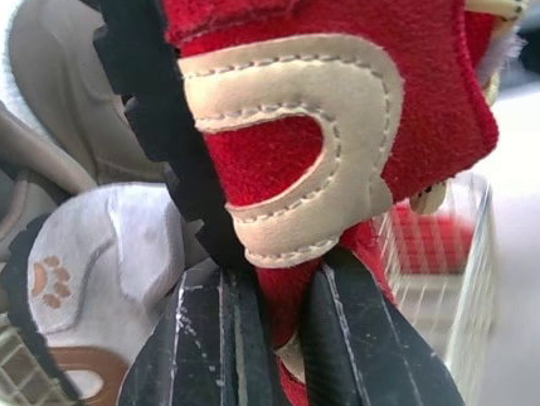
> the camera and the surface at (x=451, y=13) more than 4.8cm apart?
Yes.
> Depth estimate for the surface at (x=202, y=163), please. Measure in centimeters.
Roughly 7.3cm.
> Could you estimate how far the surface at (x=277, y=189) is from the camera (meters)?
Somewhere near 0.068m.
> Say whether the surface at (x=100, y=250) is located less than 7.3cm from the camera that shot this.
No.
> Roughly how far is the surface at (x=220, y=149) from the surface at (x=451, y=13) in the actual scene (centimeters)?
Just about 3.3cm.
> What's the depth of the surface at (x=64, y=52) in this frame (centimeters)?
Roughly 24.1cm.
